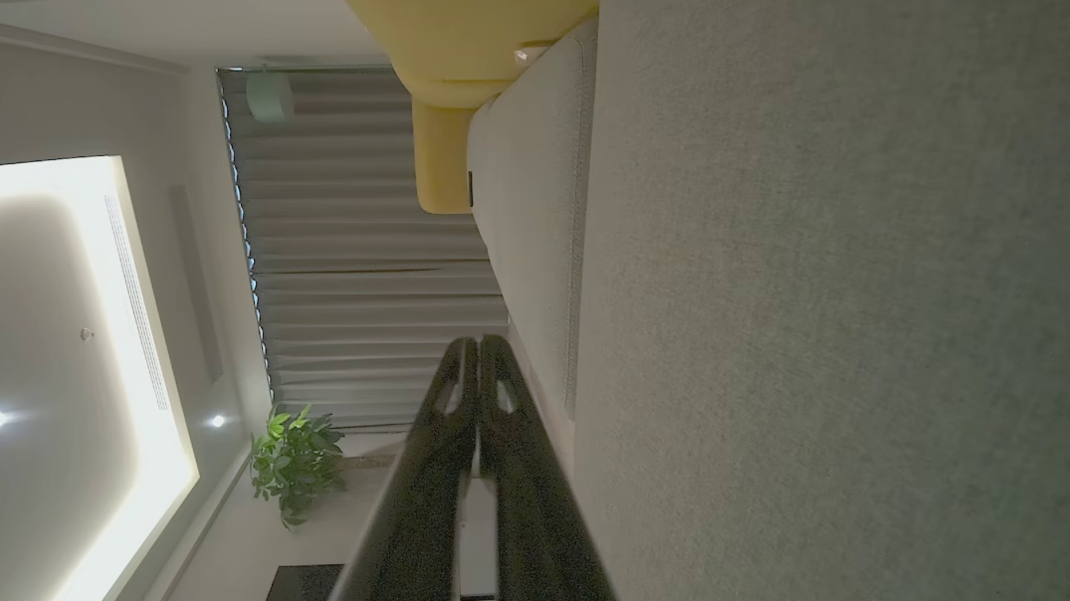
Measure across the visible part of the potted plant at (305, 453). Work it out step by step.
True size ≈ 73.5 cm
Endpoints: (255, 496), (334, 429)
Size in the image = √((334 − 255)² + (496 − 429)²) = 104 px
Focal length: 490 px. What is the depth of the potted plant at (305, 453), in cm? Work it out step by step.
Distance from the camera = focal length × true size / size in the image = 490 × 73.5 / 104 = 346.3 cm
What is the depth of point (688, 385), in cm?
22.9
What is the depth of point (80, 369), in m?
2.583
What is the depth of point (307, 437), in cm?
368.1
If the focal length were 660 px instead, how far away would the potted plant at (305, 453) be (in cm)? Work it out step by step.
Distance from the camera = focal length × true size / size in the image = 660 × 73.5 / 104 = 466.4 cm
